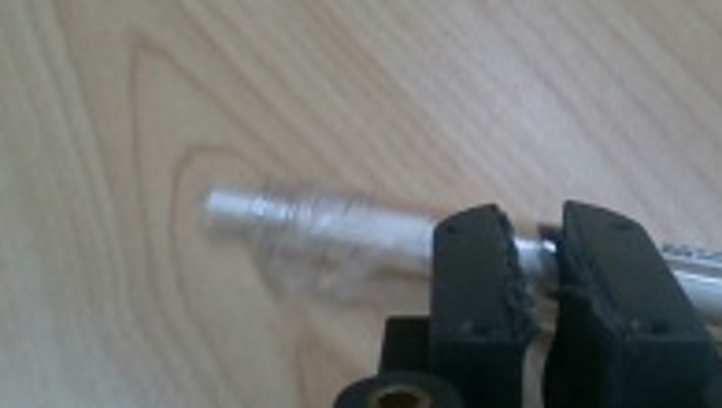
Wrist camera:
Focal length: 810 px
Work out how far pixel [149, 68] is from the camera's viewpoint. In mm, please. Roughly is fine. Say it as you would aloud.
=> One hundred fifty-six millimetres.
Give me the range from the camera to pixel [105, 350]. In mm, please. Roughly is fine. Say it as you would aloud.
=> One hundred thirty-one millimetres.
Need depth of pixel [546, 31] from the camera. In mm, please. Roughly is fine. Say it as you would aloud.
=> One hundred thirty-eight millimetres.
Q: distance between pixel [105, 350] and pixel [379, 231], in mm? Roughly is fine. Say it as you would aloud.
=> Forty-seven millimetres.
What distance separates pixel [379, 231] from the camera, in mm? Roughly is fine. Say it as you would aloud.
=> One hundred twenty-three millimetres.
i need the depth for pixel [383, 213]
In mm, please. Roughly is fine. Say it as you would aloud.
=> One hundred twenty-eight millimetres.
